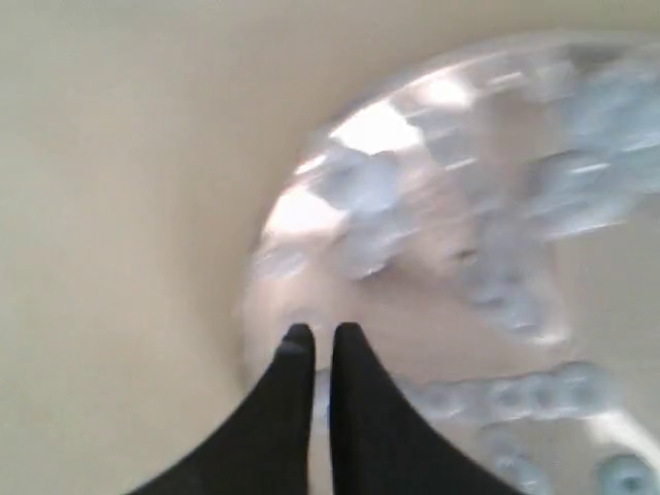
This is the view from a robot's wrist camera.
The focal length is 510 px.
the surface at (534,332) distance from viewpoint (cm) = 15
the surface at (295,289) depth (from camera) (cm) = 16
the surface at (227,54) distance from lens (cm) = 16
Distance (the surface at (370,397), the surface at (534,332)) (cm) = 9
